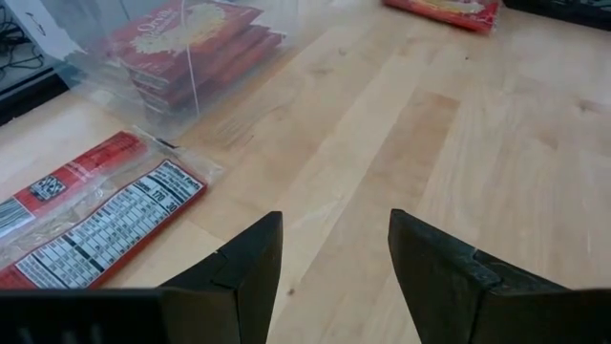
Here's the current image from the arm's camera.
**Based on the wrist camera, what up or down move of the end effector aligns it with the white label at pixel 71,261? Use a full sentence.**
In the gripper frame, the vertical correction needed to align with the white label at pixel 71,261 is 5.4 cm down.

